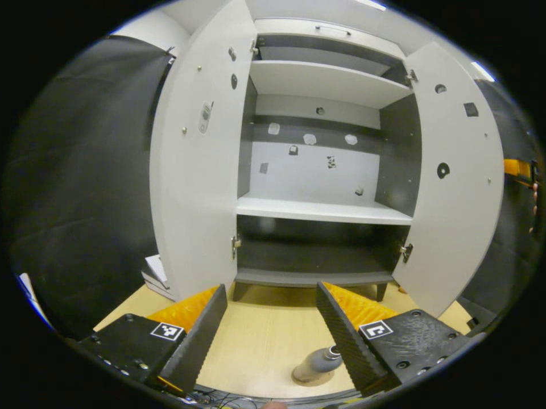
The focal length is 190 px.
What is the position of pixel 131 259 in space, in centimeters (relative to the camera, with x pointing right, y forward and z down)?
(-72.6, 67.8, 31.6)

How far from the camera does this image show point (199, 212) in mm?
216

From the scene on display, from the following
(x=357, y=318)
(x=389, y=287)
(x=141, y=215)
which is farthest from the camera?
(x=141, y=215)

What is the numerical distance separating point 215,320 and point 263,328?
0.36 metres

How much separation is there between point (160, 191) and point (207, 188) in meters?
0.10

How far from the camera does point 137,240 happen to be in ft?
2.41

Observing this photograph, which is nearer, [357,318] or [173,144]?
[357,318]

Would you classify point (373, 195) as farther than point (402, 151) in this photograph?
Yes

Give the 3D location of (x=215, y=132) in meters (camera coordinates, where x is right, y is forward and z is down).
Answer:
(-0.082, 0.231, -0.117)

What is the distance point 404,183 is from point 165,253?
1.921ft

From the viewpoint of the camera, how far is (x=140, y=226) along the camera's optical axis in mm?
753

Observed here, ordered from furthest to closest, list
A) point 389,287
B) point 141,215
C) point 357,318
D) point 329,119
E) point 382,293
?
point 141,215
point 329,119
point 389,287
point 382,293
point 357,318

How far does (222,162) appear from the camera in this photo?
278 mm

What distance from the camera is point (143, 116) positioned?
0.65 metres

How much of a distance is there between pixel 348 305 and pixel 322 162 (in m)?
0.60

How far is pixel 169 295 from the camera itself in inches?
16.84

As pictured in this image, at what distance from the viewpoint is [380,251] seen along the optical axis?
495 millimetres

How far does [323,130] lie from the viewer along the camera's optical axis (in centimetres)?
58.8

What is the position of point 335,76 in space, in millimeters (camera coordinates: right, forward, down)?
(179, 375, -417)

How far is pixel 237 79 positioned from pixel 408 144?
0.49m

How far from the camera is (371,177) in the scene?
62.4 cm

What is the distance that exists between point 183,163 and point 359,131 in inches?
25.23
